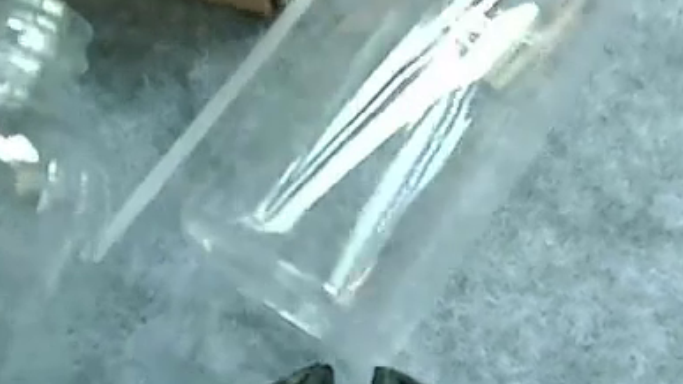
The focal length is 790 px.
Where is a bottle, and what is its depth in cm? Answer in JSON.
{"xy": [345, 182], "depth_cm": 15.5}
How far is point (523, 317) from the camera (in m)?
0.156
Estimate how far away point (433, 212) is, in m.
0.157
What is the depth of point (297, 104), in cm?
15.8
